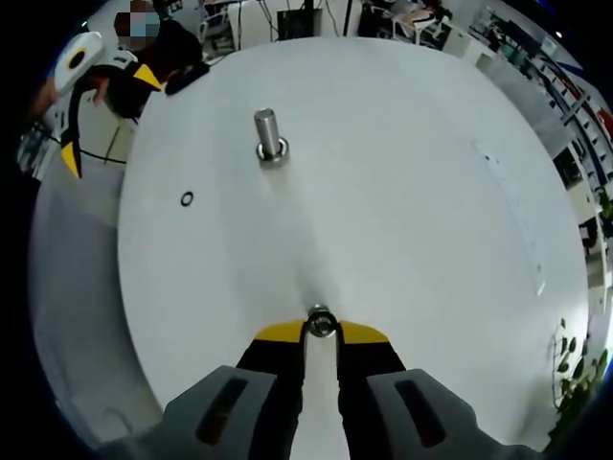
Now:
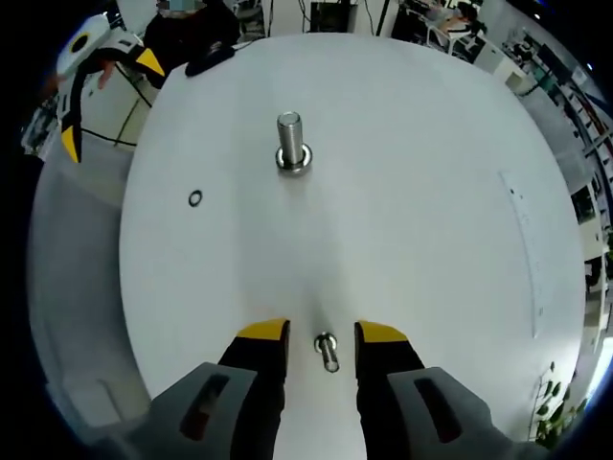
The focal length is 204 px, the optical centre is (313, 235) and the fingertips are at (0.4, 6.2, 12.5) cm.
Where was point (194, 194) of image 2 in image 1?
[186, 195]
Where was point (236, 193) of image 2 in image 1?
[223, 189]
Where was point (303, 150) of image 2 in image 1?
[280, 143]
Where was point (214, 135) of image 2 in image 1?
[199, 141]
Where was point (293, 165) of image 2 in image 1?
[272, 156]
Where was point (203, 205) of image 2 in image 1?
[194, 205]
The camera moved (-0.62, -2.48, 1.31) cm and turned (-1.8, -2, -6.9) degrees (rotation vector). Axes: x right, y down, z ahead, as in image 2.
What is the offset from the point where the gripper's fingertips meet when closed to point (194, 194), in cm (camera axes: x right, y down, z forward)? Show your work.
Same point in image 1: (186, 195)
Lens distortion: too large to triangulate
Estimated depth ≈ 18.9 cm
Right of the camera ≈ -12.7 cm
Down from the camera ≈ -4.4 cm
Offset = (right, down, depth) - fingertips = (-12.7, -4.4, 18.9) - (0.4, 6.2, 12.5) = (-13.1, -10.6, 6.4) cm
Would the fingertips close on that exact spot? no
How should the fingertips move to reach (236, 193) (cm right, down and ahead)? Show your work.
Same point in image 1: (223, 189)
Lens distortion: too large to triangulate
Estimated depth ≈ 18.9 cm
Right of the camera ≈ -7.6 cm
Down from the camera ≈ -4.2 cm
Offset = (right, down, depth) - fingertips = (-7.6, -4.2, 18.9) - (0.4, 6.2, 12.5) = (-8.0, -10.4, 6.4) cm
Would the fingertips close on that exact spot? no
